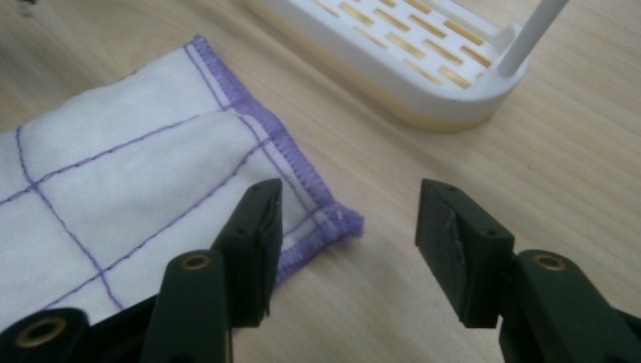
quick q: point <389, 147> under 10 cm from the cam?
Nope
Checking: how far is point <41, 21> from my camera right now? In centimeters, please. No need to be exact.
I'd estimate 19 cm.
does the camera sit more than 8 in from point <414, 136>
Nope
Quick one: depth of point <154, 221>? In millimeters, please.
Around 130 mm.
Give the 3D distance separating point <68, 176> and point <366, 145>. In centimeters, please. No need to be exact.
About 13 cm apart.
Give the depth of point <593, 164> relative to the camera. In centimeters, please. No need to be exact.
That's 15 cm.
